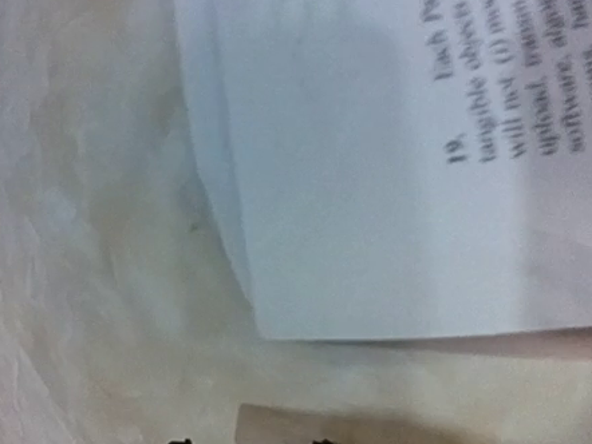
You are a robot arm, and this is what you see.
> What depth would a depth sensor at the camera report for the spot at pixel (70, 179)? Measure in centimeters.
12.3 cm.
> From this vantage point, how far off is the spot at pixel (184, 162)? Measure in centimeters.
10.0 cm.
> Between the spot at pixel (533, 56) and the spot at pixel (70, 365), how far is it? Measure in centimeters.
16.1 cm.
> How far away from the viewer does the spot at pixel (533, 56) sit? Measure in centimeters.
5.9 cm.
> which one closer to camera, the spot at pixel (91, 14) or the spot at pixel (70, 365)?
The spot at pixel (91, 14).
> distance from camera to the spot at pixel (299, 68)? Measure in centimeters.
7.7 cm.
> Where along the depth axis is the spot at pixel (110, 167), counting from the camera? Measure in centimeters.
11.3 cm.
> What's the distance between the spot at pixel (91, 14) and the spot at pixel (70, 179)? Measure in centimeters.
4.9 cm.
